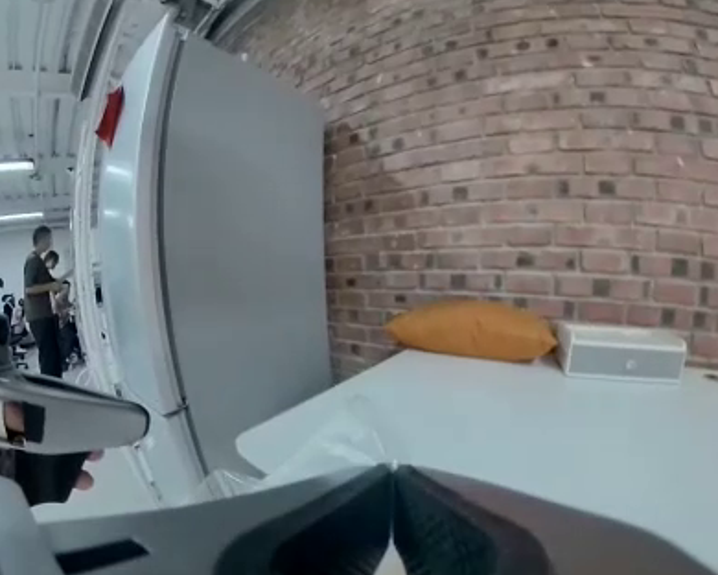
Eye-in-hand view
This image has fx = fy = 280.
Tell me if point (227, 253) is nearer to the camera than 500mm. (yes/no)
no
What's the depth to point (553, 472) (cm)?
21.2cm
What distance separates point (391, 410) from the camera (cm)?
38.8cm
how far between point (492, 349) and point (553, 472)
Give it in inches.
13.1in
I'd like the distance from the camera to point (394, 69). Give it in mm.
799mm
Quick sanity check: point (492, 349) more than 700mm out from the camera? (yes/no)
no
